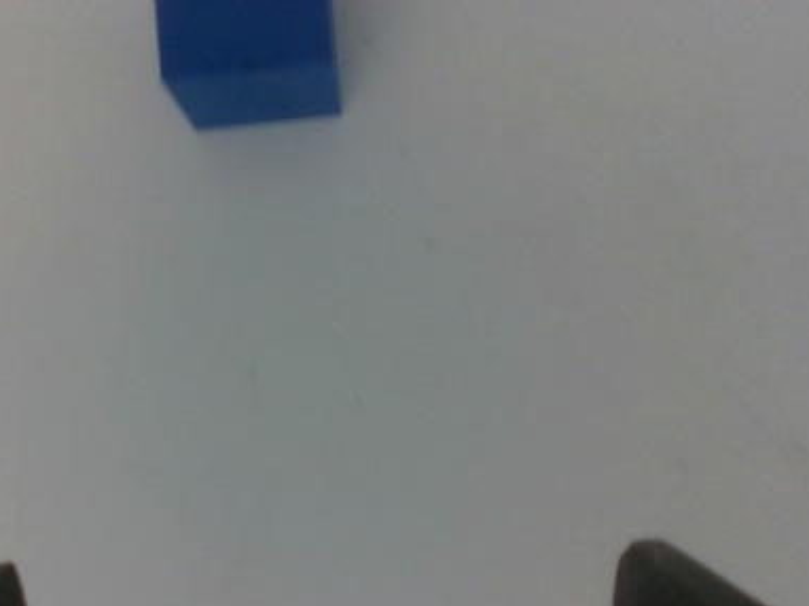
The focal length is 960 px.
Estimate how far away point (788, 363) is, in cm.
30.8
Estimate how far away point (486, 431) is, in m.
0.32
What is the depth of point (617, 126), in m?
0.32
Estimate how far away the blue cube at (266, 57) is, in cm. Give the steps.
Real span ≈ 5.1 cm
Endpoints: (159, 66), (334, 52)
Apparent span = √((334 - 159)² + (66 - 52)²) = 176 px
Depth = focal length · real span / apparent span = 960 · 5.1 / 176 = 27.8 cm
